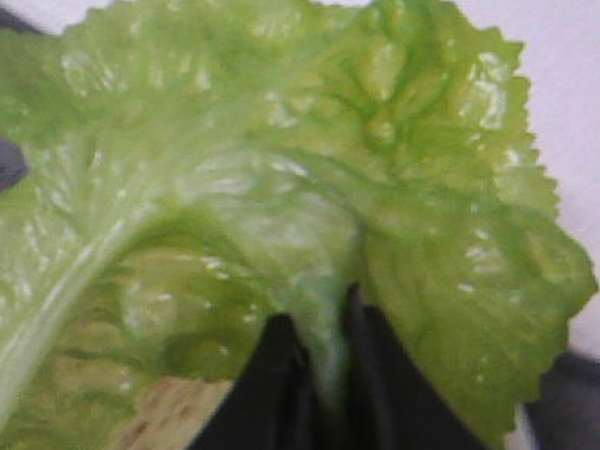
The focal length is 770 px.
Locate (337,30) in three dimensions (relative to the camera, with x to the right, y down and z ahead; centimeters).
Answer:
(0.7, -3.8, 14.8)

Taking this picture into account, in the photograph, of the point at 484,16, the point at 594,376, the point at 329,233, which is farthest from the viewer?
the point at 484,16

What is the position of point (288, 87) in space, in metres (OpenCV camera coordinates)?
(-0.002, -0.025, 0.141)

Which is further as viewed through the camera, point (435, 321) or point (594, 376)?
point (594, 376)

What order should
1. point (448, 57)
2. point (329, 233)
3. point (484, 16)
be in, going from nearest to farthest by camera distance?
point (329, 233) → point (448, 57) → point (484, 16)

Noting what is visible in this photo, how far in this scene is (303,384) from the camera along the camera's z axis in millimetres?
95

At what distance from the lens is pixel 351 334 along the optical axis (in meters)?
0.106

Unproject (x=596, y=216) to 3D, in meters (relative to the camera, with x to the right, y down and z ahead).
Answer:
(0.093, -0.003, 0.245)

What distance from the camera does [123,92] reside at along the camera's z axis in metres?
0.150

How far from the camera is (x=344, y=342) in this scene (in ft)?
0.352

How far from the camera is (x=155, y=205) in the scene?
13.5cm

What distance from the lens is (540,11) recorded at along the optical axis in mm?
275

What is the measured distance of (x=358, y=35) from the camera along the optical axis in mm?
147

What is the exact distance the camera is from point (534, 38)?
0.271m

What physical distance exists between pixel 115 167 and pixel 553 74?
0.179 m

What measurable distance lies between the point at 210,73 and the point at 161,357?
53 mm

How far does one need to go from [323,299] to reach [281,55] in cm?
5.3

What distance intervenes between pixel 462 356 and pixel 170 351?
50 millimetres

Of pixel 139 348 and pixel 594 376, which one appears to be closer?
pixel 139 348

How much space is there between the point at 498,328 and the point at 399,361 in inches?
1.76

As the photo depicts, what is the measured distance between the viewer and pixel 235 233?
5.16 inches

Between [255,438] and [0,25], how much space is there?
245 mm

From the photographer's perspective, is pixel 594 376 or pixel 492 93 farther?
pixel 594 376
